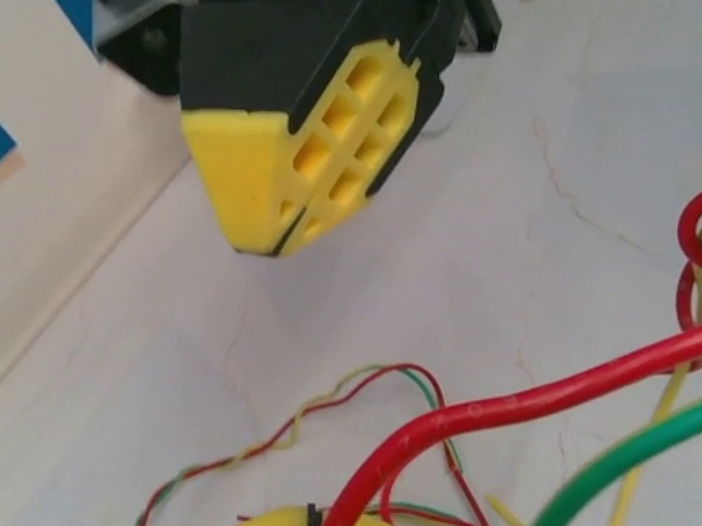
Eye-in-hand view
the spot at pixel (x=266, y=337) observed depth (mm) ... 462
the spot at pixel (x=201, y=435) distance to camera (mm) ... 420
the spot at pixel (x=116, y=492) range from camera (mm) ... 413
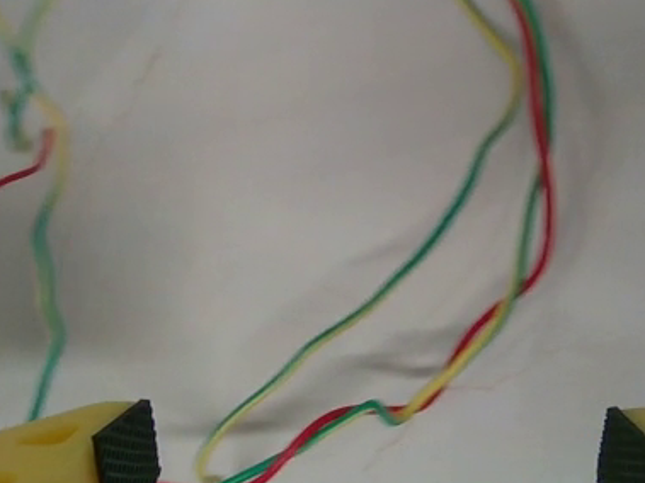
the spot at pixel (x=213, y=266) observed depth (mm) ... 240
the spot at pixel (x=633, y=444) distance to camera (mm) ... 84
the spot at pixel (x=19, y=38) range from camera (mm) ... 307
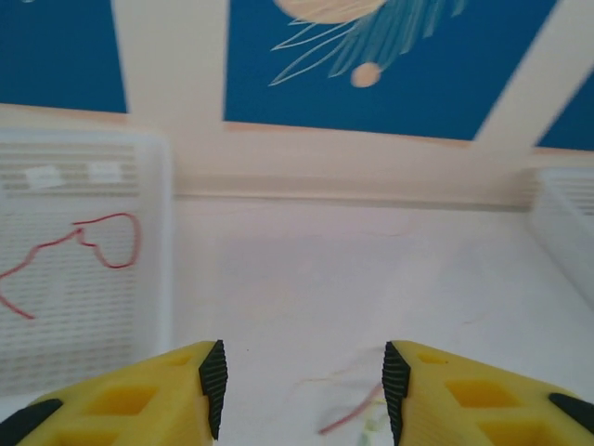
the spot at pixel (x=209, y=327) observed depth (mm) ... 428
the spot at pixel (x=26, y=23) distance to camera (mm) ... 393
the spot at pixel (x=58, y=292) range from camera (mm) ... 416
